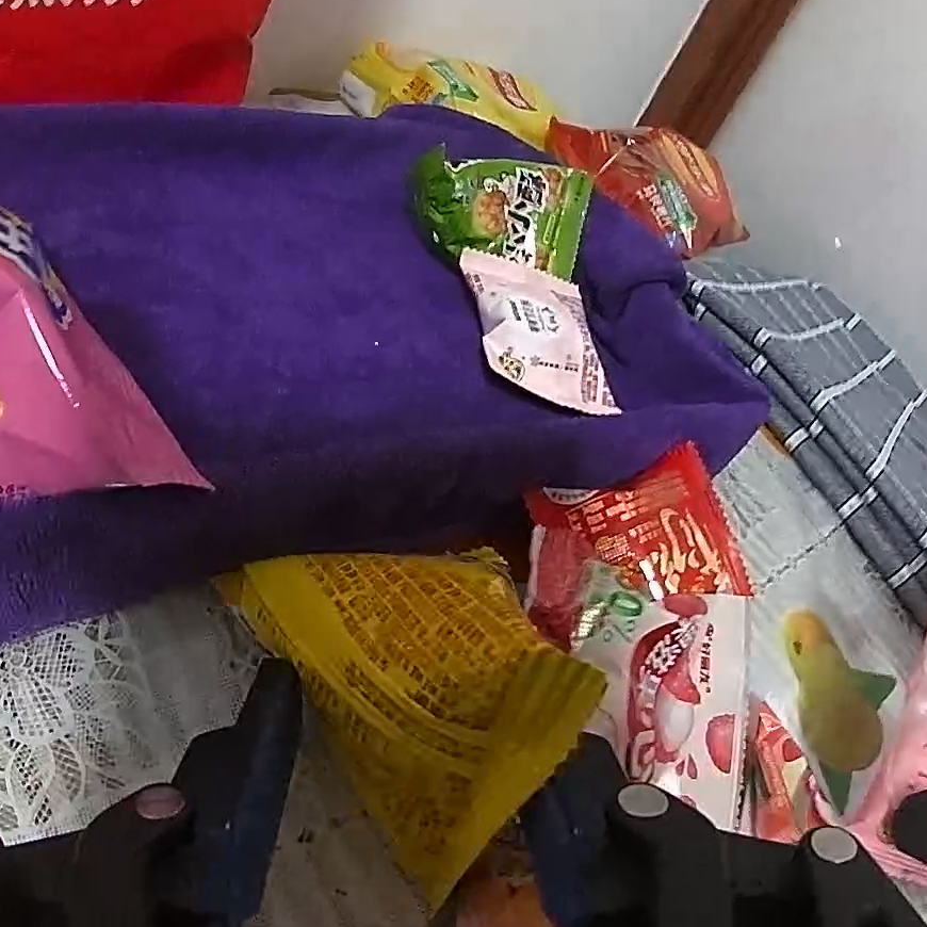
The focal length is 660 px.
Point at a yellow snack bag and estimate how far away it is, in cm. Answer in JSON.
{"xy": [421, 678], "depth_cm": 10.1}
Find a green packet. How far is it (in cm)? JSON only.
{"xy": [506, 214], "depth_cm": 24.4}
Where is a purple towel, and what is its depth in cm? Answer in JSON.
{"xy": [218, 369], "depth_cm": 18.2}
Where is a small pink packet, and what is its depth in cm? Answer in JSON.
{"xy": [543, 331], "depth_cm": 21.8}
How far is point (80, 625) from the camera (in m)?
0.12
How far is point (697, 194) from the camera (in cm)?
38.9
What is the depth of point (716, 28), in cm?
45.6
